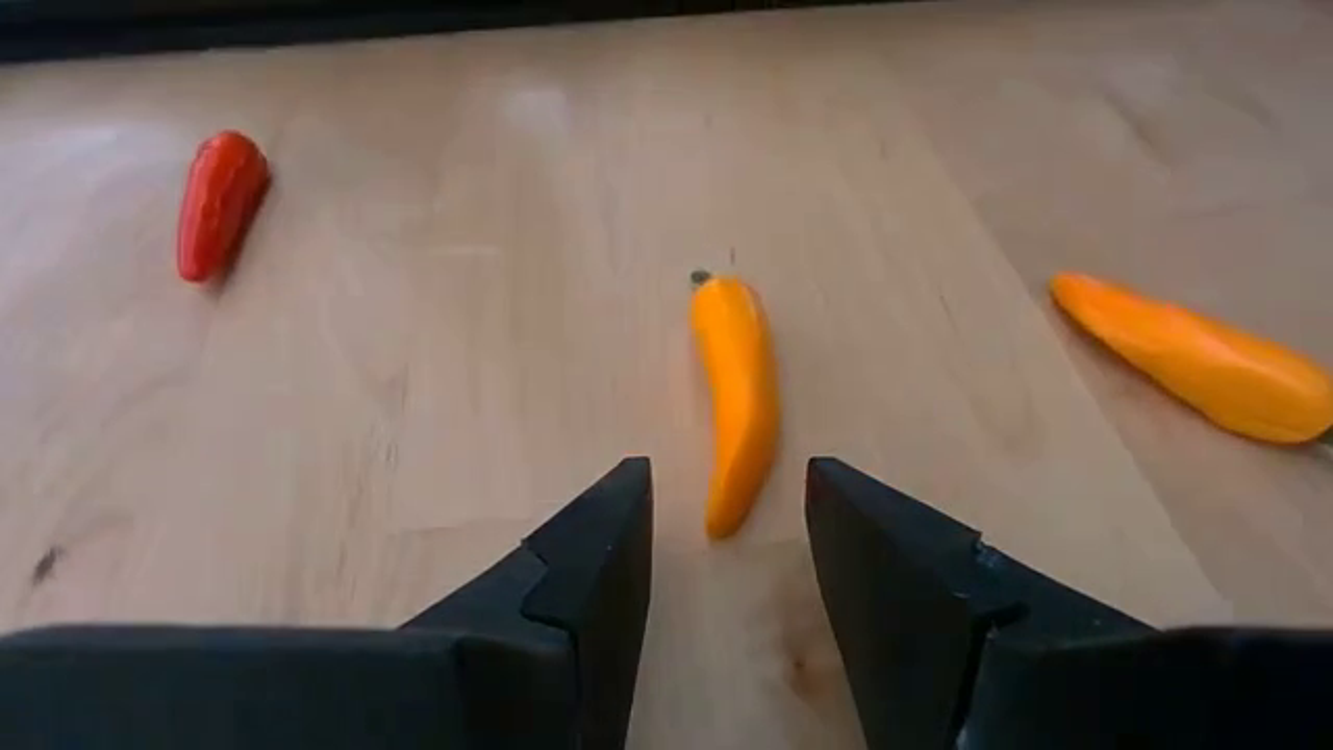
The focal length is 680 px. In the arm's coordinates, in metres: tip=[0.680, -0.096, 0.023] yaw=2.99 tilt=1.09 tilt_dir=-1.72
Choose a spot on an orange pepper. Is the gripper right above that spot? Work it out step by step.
Orange pepper: at (1238, 376)
Going straight down, the gripper lands at: (732, 524)
Error right in the picture ≈ 0.096 m
Error up in the picture ≈ 0.026 m
Picture right, in the arm's axes = (cos(yaw), sin(yaw)) = (cos(2.99), sin(2.99)) = (-0.989, 0.151)
Picture up, in the arm's axes = (-sin(yaw), cos(yaw)) = (-0.151, -0.989)
Move = error right × picture right + error up × picture up = 0.096 × (-0.989, 0.151) + 0.026 × (-0.151, -0.989) = (-0.099, -0.011) m
New position = tip + move = (0.680, -0.096) + (-0.099, -0.011) = (0.581, -0.107) m
Length of the move = √((-0.099)² + (-0.011)²) = 0.100 m
Lined up (within 0.02 m)? 0.100 ≥ 0.02, so no
